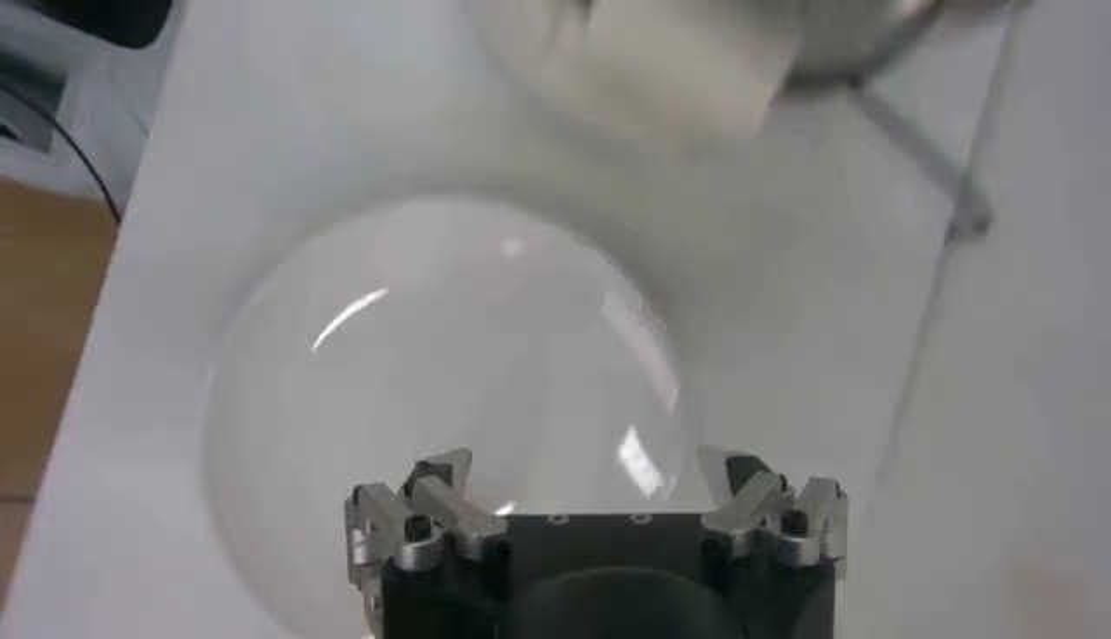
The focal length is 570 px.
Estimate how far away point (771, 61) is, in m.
0.218
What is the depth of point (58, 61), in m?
0.749
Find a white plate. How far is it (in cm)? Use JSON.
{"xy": [445, 332], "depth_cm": 38.4}
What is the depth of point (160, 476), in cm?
35.3
